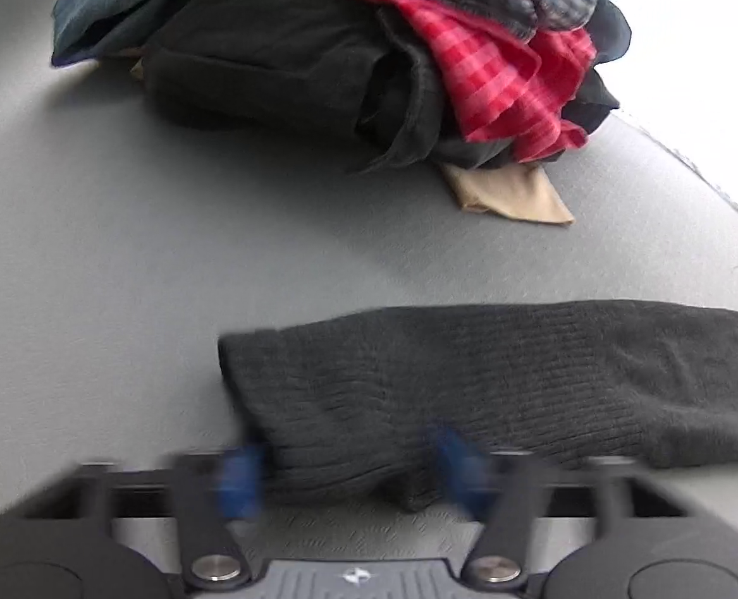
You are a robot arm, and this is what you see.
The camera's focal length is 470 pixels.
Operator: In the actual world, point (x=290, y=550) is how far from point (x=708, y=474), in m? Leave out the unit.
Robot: 0.225
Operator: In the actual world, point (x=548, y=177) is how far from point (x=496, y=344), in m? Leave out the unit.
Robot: 0.191
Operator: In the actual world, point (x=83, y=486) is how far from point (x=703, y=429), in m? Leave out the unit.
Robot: 0.261
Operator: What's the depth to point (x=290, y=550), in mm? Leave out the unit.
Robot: 143
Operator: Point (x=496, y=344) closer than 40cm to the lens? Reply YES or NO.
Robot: YES
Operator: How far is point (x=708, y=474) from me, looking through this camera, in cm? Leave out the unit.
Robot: 20.1
